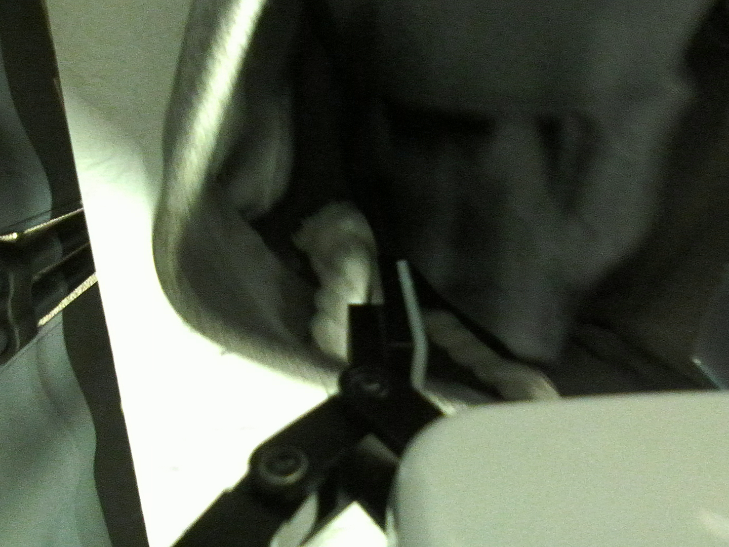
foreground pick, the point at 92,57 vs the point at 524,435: the point at 524,435
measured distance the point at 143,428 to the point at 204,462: 1.4 inches
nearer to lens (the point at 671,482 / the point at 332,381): the point at 671,482
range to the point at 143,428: 10.0 inches
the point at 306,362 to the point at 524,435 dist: 3.5 inches
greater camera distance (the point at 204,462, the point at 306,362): the point at 204,462
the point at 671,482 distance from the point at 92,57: 9.2 inches
